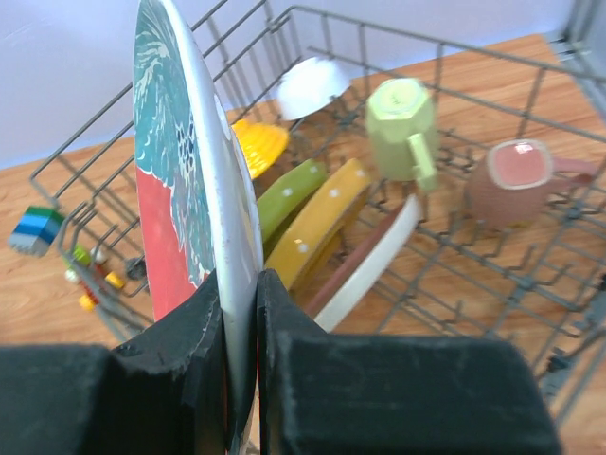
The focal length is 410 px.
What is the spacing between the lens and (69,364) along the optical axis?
33mm

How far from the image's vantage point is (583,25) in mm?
672

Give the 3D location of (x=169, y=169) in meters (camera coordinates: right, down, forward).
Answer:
(-0.079, -0.034, 0.231)

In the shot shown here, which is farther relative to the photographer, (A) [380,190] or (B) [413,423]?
(A) [380,190]

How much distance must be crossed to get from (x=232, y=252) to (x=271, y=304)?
0.65 inches

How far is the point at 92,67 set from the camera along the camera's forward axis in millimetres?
653

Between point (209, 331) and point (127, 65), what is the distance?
2.308 feet

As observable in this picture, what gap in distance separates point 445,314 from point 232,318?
0.422 meters

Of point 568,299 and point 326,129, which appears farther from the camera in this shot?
point 326,129

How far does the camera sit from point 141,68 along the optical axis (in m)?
0.210

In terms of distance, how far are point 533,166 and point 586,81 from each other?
1.248ft

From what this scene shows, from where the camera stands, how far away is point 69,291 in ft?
1.969

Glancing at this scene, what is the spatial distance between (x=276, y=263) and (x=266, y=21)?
458 millimetres

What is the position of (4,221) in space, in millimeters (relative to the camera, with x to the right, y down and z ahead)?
(-571, -12, 718)

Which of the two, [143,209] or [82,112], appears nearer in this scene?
[143,209]

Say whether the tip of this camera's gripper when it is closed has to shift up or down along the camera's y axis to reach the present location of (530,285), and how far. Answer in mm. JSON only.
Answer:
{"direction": "down", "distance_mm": 45}

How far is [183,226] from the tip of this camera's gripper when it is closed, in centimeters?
9.0

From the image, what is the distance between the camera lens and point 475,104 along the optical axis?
63.2cm

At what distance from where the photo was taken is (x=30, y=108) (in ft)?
2.306

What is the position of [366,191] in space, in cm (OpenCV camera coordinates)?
(5.7, -3.3, 37.9)

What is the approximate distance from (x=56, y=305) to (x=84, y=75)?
391 mm

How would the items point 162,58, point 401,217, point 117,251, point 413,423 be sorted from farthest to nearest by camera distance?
point 117,251
point 401,217
point 162,58
point 413,423

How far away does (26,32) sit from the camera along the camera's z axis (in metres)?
0.591

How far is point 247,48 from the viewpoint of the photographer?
0.600 meters

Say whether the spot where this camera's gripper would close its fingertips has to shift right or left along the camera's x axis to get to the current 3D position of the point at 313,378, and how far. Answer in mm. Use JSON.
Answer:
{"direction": "right", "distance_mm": 22}

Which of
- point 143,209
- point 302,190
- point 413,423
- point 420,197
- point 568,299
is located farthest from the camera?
point 420,197

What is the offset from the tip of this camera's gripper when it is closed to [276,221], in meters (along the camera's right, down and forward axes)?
(-0.002, -0.022, 0.202)
